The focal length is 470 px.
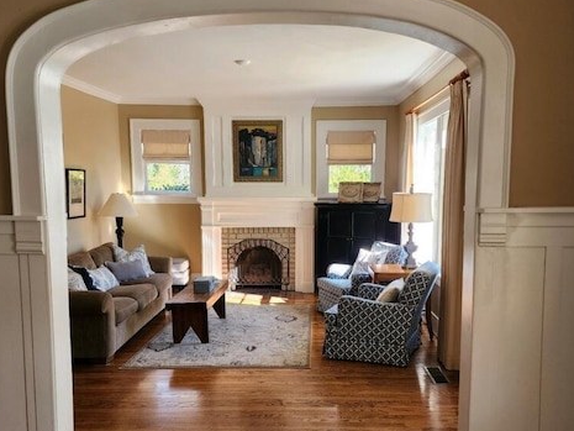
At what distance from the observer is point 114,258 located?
605 centimetres

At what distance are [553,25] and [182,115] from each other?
5982 mm

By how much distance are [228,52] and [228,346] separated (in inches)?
111

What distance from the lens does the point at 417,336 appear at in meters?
4.49

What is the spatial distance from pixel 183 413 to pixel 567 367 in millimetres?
2451

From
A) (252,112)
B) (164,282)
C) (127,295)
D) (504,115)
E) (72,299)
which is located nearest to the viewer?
(504,115)

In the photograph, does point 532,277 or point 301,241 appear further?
point 301,241

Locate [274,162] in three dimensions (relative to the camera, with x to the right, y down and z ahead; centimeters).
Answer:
(-18, -79, 716)

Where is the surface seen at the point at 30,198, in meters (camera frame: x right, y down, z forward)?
(-1.06, -0.07, 2.00)

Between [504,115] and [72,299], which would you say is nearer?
[504,115]

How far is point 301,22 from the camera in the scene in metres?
2.08

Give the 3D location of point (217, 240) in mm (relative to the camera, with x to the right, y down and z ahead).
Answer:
(-1040, 380, 7170)

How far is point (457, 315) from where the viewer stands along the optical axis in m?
3.95

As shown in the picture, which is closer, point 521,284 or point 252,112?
point 521,284

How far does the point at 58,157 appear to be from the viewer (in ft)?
7.01

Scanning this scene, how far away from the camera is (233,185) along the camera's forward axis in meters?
7.19

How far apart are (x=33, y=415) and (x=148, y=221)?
17.8 feet

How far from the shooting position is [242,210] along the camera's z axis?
7.09m

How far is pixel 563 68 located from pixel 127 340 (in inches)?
167

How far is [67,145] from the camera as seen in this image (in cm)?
580

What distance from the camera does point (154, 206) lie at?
7342 mm

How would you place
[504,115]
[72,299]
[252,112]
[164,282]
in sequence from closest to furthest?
1. [504,115]
2. [72,299]
3. [164,282]
4. [252,112]

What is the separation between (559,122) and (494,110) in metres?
0.28
